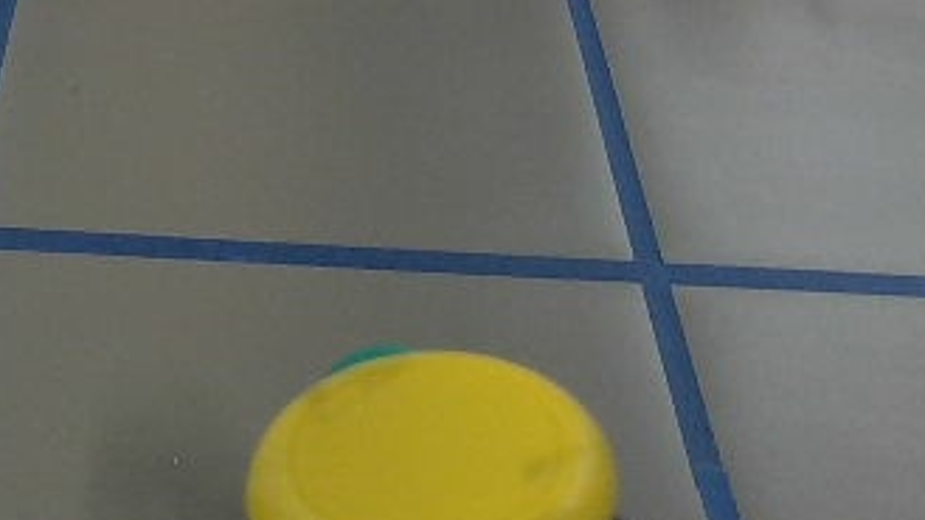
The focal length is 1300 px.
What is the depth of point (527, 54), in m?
0.526
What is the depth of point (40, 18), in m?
0.512
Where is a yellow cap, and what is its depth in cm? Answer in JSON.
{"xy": [434, 487], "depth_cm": 14.2}
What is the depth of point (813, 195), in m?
0.482
